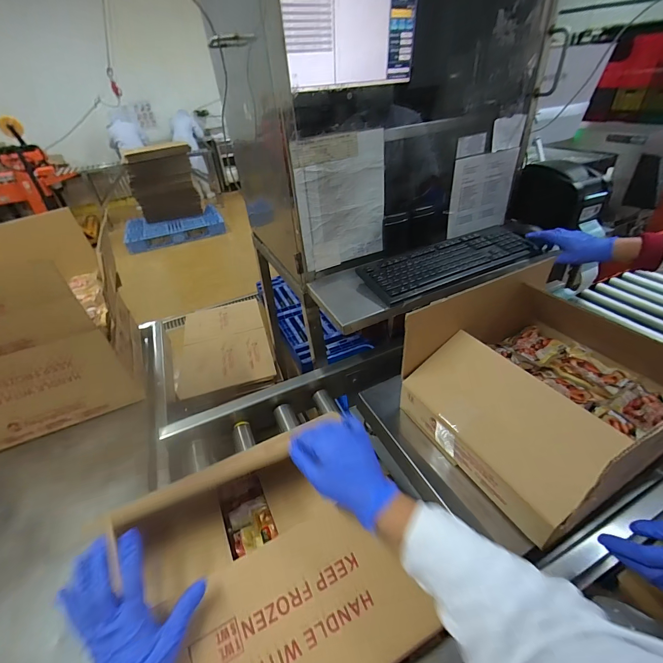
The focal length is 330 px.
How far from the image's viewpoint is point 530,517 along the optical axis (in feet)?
1.63

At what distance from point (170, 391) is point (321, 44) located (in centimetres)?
99.4

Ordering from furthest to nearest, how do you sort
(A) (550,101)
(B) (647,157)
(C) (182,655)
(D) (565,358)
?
(B) (647,157) → (A) (550,101) → (D) (565,358) → (C) (182,655)

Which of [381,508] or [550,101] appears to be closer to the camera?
[381,508]

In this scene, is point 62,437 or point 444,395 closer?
point 444,395

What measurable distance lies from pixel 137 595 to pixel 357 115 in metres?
1.25

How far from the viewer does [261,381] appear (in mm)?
1449

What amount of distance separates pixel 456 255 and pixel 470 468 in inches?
18.95

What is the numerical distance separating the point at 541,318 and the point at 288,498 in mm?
675

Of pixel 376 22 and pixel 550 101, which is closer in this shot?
pixel 376 22

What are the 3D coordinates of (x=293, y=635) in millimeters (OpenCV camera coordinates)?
(-43, 346, 381)

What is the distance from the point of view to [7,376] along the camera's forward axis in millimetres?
717

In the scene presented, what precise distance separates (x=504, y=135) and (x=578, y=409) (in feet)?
2.29

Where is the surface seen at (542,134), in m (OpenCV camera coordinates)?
(0.854, -0.799, 1.354)

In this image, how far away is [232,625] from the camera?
15.24 inches

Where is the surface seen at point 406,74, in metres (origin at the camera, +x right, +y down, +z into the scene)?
(0.203, -0.694, 0.903)

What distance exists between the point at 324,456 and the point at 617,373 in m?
0.63

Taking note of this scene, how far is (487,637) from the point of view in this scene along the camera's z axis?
0.31 m

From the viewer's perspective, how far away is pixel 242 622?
388 mm

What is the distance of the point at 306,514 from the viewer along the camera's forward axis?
49.9 cm

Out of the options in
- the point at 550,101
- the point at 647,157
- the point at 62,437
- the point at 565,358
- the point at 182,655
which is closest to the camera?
the point at 182,655

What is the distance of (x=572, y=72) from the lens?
47.90 inches

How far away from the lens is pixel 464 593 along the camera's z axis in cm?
33.3
